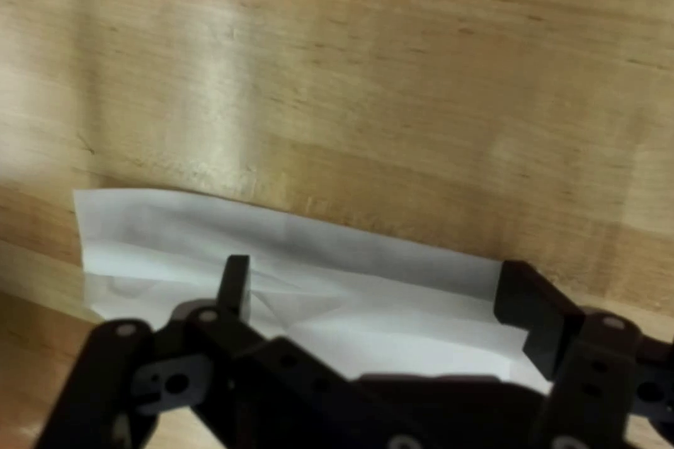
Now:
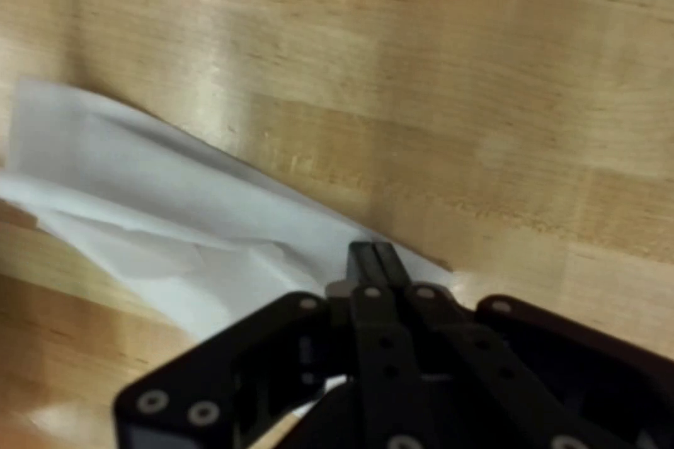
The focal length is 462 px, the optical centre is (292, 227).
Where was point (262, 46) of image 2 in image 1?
[282, 91]
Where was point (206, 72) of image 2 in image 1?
[226, 112]
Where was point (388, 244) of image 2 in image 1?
moved
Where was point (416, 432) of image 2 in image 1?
on the gripper
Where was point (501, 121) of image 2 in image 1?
[517, 173]
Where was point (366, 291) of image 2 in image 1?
on the gripper
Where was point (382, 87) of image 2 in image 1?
[400, 135]
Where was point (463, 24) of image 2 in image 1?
[482, 78]
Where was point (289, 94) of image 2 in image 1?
[307, 137]
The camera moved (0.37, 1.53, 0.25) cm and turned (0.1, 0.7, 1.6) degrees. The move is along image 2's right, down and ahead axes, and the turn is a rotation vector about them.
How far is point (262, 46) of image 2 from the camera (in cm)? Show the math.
In image 1: (282, 91)
Lens distortion: small
Corrected for the turn = (282, 91) rotated by (-0.1, -0.7, -1.6) degrees = (273, 92)
Disparity in y = 92 - 46 = 46 px
Pixels from centre = 92 - 227 = -135 px
Depth = (focal length × move down - pixels from centre × move ahead) / disparity = (462 × 1.53 - (-135) × 0.25) / 46 = (706.86 - (-33.75)) / 46 = 740.61 / 46 = 16.1 cm
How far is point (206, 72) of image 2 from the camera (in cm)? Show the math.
In image 1: (226, 112)
Lens distortion: small
Corrected for the turn = (226, 112) rotated by (-0.1, -0.7, -1.6) degrees = (217, 115)
Disparity in y = 115 - 72 = 43 px
Pixels from centre = 115 - 227 = -112 px
Depth = (focal length × move down - pixels from centre × move ahead) / disparity = (462 × 1.53 - (-112) × 0.25) / 43 = (706.86 - (-28)) / 43 = 734.86 / 43 = 17.1 cm
